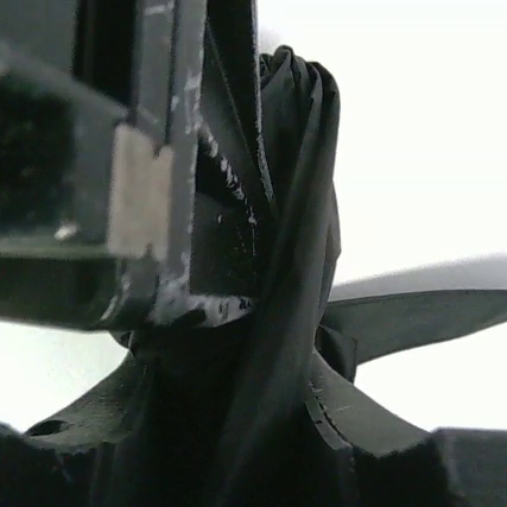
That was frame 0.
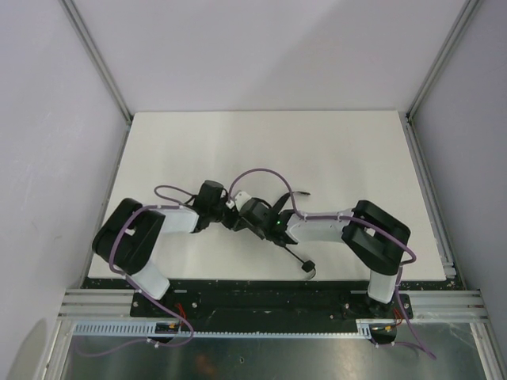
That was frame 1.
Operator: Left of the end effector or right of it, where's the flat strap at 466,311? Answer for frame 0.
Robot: Right!
